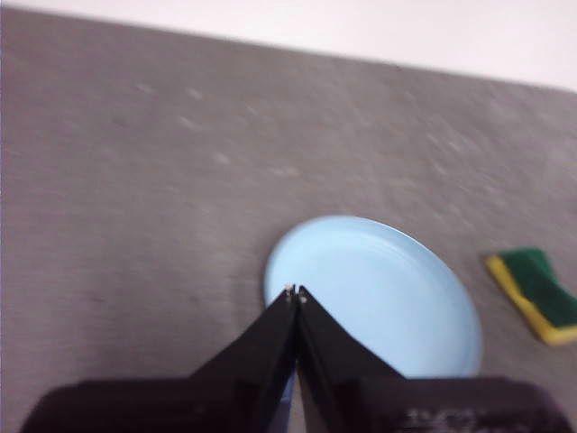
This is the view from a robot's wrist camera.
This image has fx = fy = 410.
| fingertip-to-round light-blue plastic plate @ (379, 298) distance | 27.6 cm |
